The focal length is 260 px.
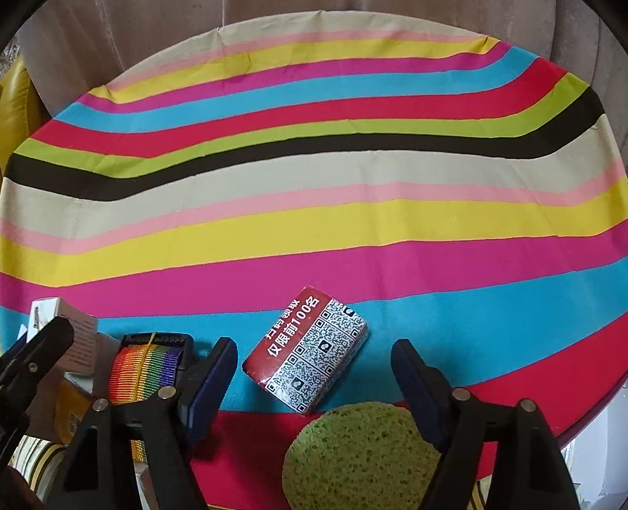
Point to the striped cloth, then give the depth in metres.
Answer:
(318, 235), 0.186 metres

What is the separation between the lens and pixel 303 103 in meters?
0.330

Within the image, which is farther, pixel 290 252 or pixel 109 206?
pixel 109 206

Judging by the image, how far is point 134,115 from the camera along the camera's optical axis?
1.060 ft

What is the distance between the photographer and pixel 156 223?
0.715ft

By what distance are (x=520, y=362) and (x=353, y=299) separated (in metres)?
0.125

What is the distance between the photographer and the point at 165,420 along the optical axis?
0.179ft

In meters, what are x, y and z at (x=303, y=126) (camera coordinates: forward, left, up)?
(0.293, 0.013, 0.162)

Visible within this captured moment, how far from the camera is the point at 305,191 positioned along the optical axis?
0.708ft

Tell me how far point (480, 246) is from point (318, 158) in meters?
0.171

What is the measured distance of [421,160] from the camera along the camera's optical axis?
0.767 feet

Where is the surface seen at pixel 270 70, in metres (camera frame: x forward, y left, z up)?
(0.350, 0.073, 0.317)

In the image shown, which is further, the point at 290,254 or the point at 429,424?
the point at 290,254

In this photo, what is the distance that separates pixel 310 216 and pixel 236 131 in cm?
20.5

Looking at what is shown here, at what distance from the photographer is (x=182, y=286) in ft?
0.565

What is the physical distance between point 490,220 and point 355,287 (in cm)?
14.0

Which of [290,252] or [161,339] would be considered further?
[290,252]

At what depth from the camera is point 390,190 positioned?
208 millimetres
